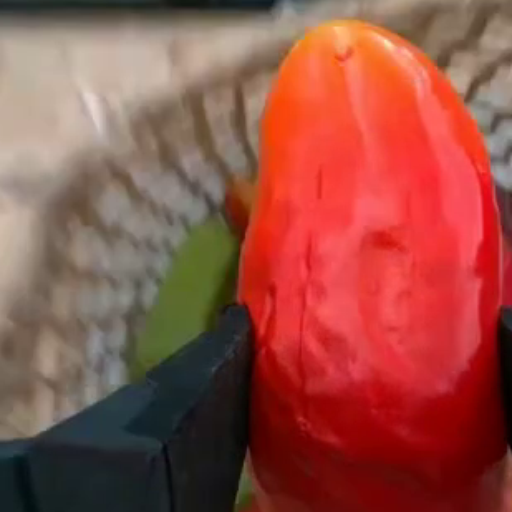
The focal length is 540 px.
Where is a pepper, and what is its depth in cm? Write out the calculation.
Position in the image: (370, 264)
Edges: (238, 286), (501, 270)
Span in pixels = √((501 − 238)² + (286 − 270)²) = 263 px
Physical span ≈ 4.8 cm
Distance = focal length × physical span ÷ span in pixels = 540 × 4.8 ÷ 263 = 9.9 cm
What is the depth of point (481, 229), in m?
0.10
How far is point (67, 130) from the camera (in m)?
0.44
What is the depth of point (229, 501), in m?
0.09
